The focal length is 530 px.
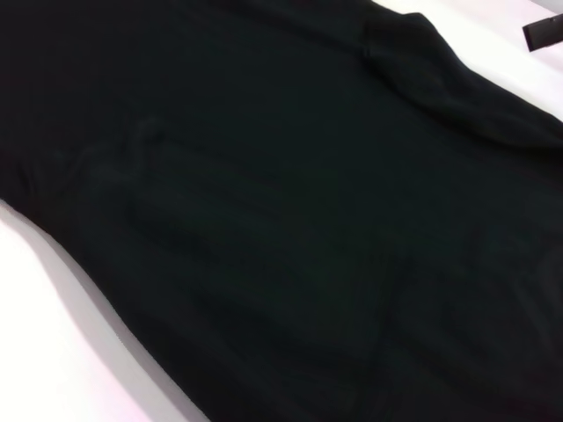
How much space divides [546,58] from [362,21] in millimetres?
258

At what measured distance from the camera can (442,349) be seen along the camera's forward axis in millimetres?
261

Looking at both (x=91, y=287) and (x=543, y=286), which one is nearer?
(x=91, y=287)

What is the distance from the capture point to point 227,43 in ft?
1.460

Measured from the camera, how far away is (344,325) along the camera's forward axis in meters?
0.256

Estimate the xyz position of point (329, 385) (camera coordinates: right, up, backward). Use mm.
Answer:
(23, -74, -231)

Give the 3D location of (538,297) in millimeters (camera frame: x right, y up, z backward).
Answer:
(152, -48, -312)

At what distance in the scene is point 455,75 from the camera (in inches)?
19.87

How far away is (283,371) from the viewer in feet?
0.754

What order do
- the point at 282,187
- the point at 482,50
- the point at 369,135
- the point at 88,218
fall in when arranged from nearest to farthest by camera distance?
the point at 88,218 < the point at 282,187 < the point at 369,135 < the point at 482,50

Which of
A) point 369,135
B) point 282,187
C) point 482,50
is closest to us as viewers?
point 282,187

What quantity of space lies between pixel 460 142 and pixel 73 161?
29.8 centimetres

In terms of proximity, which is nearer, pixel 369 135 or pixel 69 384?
pixel 69 384

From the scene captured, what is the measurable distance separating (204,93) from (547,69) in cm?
44.4

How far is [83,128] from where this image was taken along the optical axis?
1.001 ft

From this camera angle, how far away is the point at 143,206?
270 mm

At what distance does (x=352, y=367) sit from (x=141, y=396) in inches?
3.61

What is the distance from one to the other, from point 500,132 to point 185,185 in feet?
0.959

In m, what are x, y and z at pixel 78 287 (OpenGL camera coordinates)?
(-0.087, -0.032, -0.238)

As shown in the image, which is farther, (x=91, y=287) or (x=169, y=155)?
(x=169, y=155)

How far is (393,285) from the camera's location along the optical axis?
0.939ft

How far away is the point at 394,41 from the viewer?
0.521 meters

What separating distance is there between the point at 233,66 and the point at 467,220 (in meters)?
0.209
